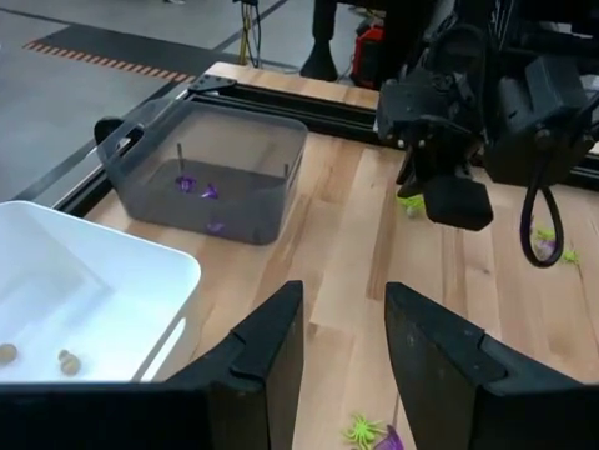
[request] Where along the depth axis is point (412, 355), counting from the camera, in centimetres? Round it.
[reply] 8 cm.
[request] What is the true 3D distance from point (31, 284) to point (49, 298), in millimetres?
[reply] 24 mm.
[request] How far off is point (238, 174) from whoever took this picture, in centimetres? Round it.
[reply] 52 cm.
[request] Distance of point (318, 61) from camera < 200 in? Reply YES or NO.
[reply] YES.
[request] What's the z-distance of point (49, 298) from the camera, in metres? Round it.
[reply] 0.36 m.
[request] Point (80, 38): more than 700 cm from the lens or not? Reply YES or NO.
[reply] NO.
